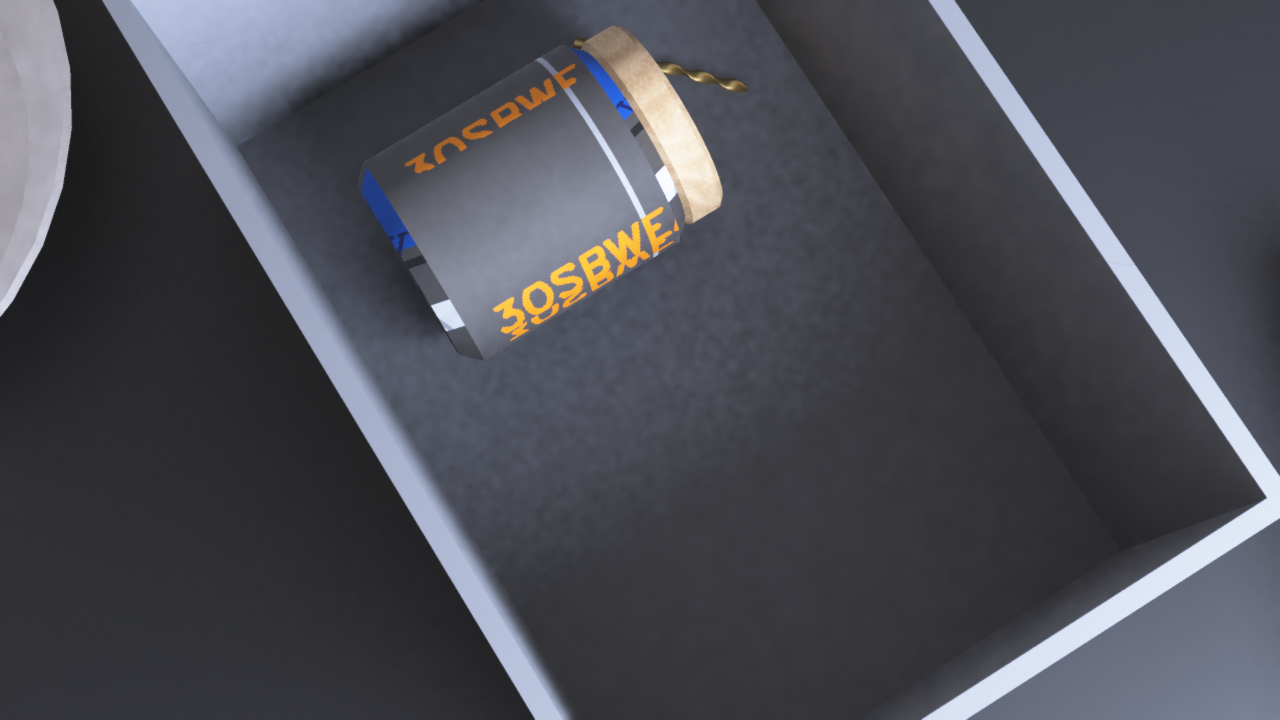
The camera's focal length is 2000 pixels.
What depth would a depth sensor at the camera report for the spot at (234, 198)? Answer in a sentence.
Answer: The camera is separated from the spot at (234, 198) by 54.5 cm.
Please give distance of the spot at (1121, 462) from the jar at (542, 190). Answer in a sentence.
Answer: Going straight from the spot at (1121, 462) to the jar at (542, 190) covers 20.3 cm.
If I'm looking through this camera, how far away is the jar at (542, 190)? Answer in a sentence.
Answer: The jar at (542, 190) lies at roughly 63.8 cm from the camera.
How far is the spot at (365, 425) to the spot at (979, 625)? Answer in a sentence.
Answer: The direct distance between the spot at (365, 425) and the spot at (979, 625) works out to 25.6 cm.
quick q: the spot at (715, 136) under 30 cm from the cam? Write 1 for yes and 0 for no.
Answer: 0
